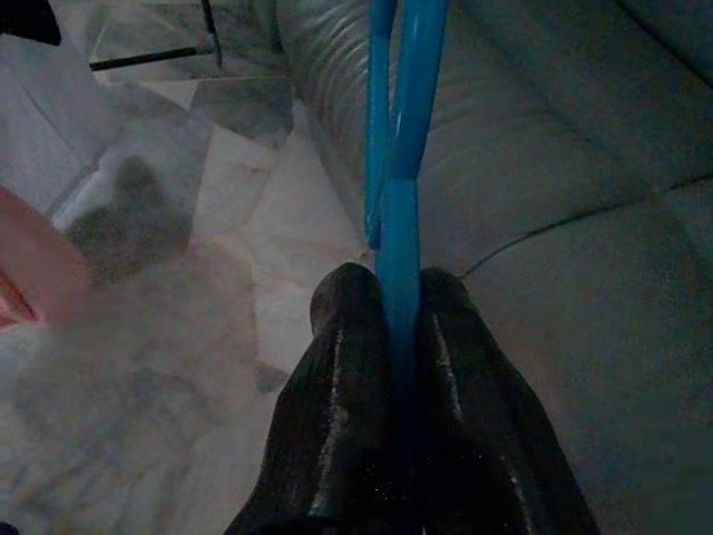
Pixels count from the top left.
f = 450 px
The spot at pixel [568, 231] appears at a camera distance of 379 mm.
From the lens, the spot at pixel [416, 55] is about 72 mm away.
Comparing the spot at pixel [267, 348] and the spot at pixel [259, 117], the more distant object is the spot at pixel [259, 117].
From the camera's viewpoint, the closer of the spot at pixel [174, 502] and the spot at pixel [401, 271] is the spot at pixel [401, 271].
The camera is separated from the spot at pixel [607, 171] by 420 mm.
